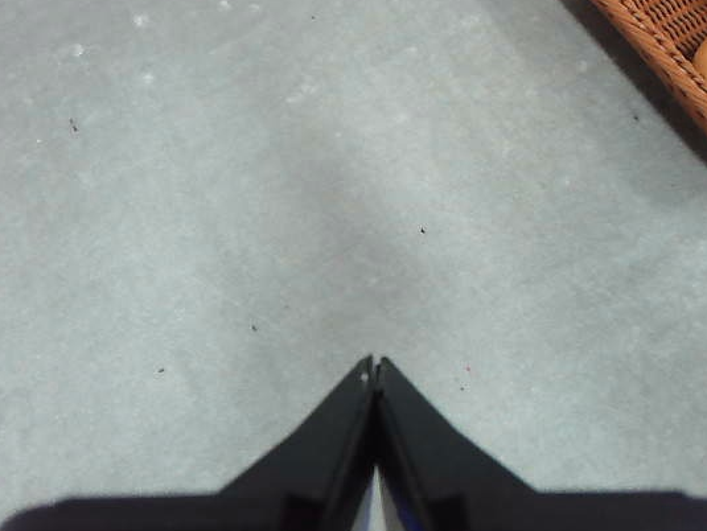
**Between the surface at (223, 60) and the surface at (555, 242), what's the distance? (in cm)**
33.4 cm

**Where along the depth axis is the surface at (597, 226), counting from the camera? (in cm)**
43.5 cm

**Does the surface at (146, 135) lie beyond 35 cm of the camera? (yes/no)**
yes

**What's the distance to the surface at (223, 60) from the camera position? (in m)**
0.548 m

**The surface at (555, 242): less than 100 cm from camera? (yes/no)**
yes

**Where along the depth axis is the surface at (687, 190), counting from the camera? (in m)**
0.434 m

